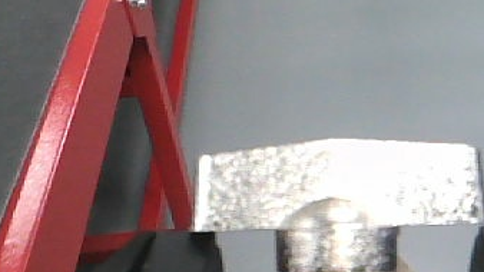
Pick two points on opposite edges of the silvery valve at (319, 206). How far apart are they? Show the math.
Physical size ≈ 4.4 cm
Edges: (196, 210), (482, 201)
Size in pixels = √((482 - 196)² + (210 - 201)²) = 286 px
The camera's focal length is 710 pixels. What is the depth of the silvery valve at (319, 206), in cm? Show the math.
Depth = focal length · physical size / size in pixels = 710 · 4.4 / 286 = 10.9 cm
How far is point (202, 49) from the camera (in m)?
2.091
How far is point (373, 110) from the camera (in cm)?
184.2
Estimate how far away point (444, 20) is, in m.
2.143
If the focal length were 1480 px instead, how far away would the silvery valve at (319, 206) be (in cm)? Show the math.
Depth = focal length · physical size / size in pixels = 1480 · 4.4 / 286 = 22.8 cm
